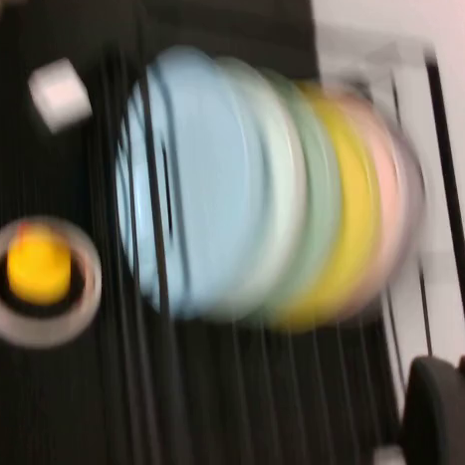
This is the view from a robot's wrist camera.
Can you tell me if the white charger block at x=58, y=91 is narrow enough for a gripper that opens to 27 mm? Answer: no
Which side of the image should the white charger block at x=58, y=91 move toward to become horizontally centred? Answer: right
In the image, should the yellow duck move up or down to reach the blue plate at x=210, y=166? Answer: up
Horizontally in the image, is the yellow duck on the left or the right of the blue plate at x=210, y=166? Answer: left
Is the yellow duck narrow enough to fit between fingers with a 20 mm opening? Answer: no
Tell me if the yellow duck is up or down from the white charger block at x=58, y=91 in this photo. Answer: down
